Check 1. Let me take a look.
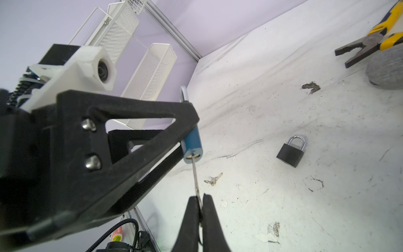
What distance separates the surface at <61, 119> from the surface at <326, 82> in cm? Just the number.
36.3

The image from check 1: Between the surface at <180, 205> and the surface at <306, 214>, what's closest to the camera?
surface at <306, 214>

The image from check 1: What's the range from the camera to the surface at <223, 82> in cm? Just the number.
50.0

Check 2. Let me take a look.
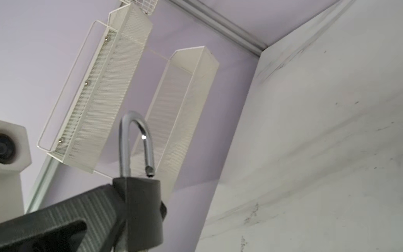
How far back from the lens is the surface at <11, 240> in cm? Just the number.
9.7

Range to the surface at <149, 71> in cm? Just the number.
66.8

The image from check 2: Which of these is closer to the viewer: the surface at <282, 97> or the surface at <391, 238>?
surface at <391, 238>

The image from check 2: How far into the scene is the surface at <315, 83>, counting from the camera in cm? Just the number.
51.1

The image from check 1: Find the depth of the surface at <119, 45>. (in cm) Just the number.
46.5

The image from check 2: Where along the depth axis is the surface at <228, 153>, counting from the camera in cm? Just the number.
68.9

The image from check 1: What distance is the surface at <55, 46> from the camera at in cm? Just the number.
12.7

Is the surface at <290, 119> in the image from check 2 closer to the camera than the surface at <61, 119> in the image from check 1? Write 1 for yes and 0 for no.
0

